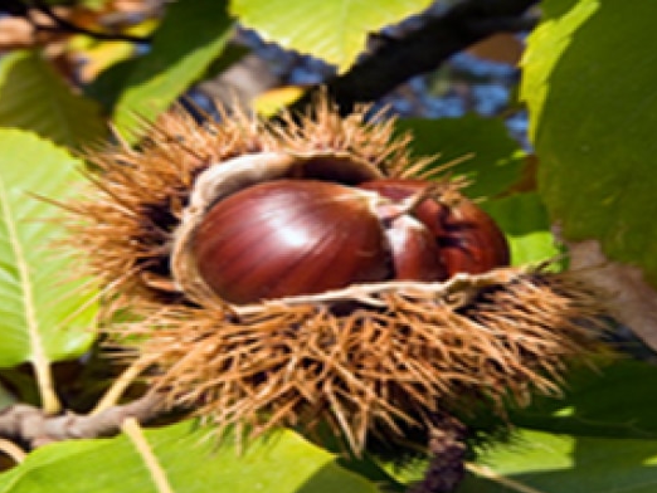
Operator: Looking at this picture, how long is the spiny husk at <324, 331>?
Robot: 8.2 centimeters
